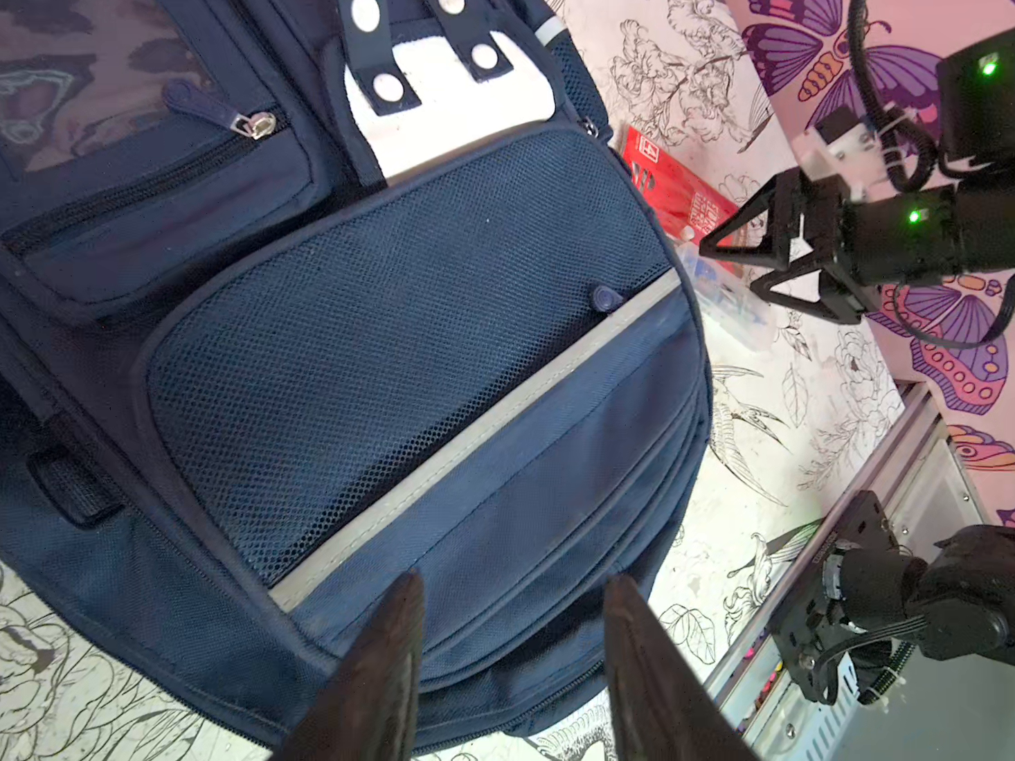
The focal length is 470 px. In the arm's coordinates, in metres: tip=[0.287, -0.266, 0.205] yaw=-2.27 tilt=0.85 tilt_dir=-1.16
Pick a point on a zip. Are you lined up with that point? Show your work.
Zip: pixel (33, 234)
Where the gripper would land if lowered vertically: (392, 547)
Offset right in the image ≈ -0.131 m
Offset up in the image ≈ 0.106 m
Image right, in the arm's axes = (cos(yaw), sin(yaw)) = (cos(-2.27), sin(-2.27)) = (-0.644, -0.765)
Image up, in the arm's axes = (-sin(yaw), cos(yaw)) = (0.765, -0.644)
Move = offset right × image right + offset up × image up = -0.131 × (-0.644, -0.765) + 0.106 × (0.765, -0.644) = (0.165, 0.032) m
Target = tip + move = (0.287, -0.266) + (0.165, 0.032) = (0.452, -0.234) m
Length of the move = √(0.165² + 0.032²) = 0.168 m
Lined up (within 0.02 m)? 0.168 ≥ 0.02, so no
